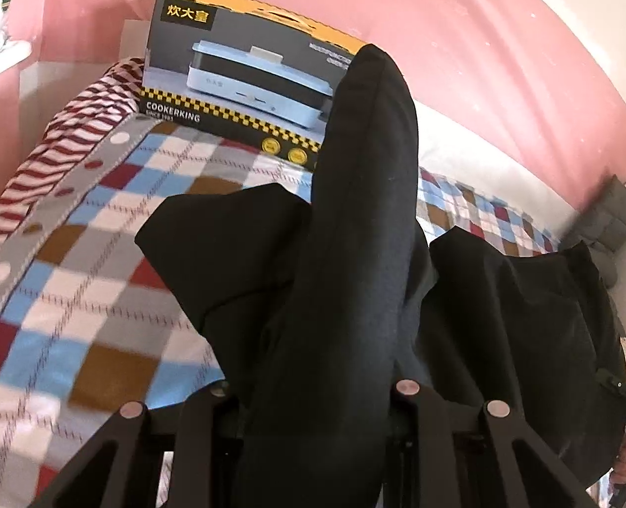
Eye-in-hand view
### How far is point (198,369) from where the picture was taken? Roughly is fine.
about 27 centimetres

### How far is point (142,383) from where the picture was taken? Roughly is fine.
about 23 centimetres

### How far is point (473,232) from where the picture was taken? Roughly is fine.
about 70 centimetres

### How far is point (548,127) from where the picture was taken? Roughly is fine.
about 63 centimetres

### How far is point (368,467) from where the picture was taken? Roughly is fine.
about 7 centimetres

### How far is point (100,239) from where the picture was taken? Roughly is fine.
about 30 centimetres

